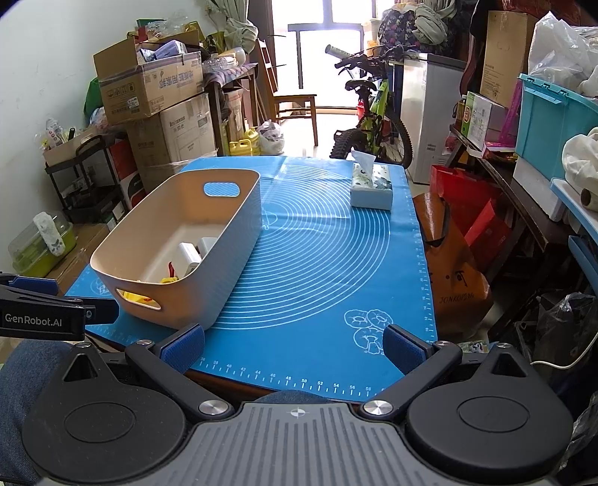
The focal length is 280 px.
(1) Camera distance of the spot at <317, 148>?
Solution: About 219.0 cm.
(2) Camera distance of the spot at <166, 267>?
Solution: About 49.6 cm.
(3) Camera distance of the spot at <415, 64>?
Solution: About 135.8 cm.
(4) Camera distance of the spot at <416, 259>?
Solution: About 48.5 cm.
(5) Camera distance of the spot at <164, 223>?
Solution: About 52.6 cm.
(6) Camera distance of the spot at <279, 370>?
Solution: About 34.5 cm.
